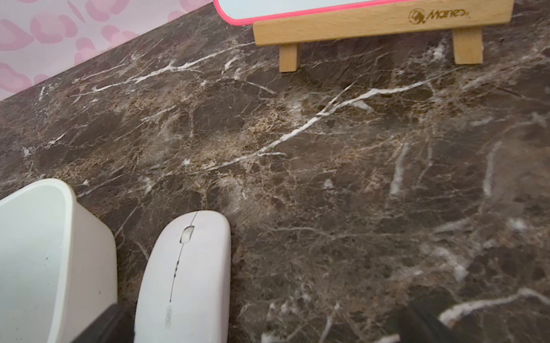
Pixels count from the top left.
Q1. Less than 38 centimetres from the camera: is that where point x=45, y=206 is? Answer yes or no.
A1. Yes

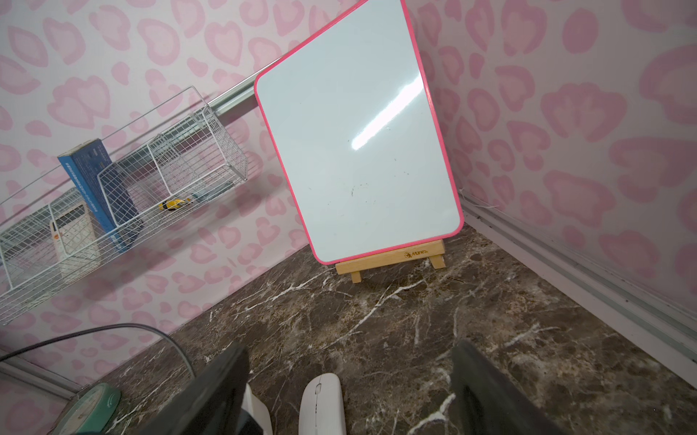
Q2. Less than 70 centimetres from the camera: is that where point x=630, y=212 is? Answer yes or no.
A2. Yes

